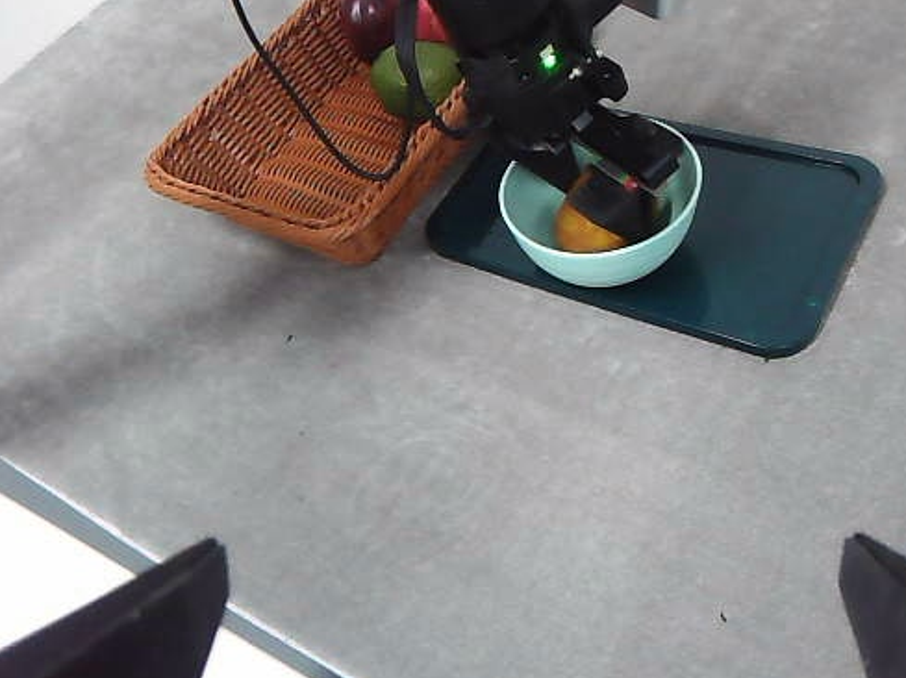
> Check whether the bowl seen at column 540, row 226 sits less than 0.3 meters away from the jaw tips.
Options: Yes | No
No
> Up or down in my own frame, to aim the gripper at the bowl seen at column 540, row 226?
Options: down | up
down
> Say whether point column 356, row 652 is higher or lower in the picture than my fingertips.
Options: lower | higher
lower
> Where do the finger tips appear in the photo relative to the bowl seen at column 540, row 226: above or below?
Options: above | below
below
